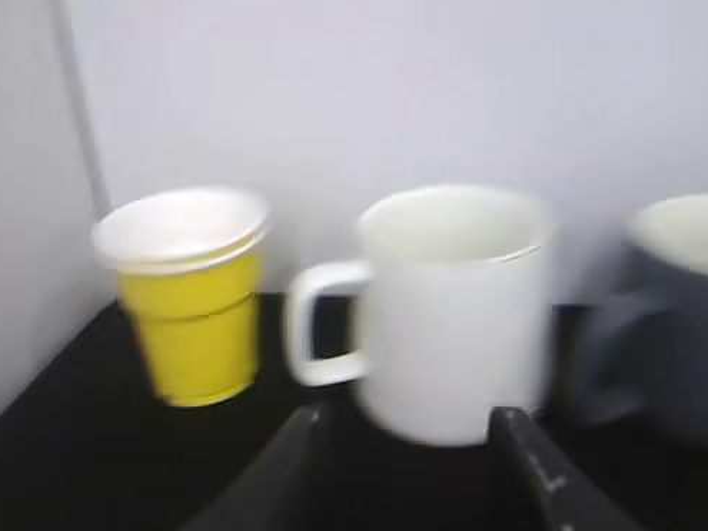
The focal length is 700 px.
distance from camera to the spot at pixel column 232, row 12: 45.6 centimeters
the white cup seen at column 449, row 321 z-depth: 31.9 centimeters
the spot at pixel column 95, row 467 or the spot at pixel column 223, row 25 farther away: the spot at pixel column 223, row 25
the spot at pixel column 575, row 105 camera range: 42.4 centimeters
lens-to-spot at pixel column 87, row 113 distance: 52.0 centimeters
the spot at pixel column 535, row 126 depth estimate: 43.6 centimeters
depth reading for the spot at pixel column 416, row 359: 32.7 centimeters
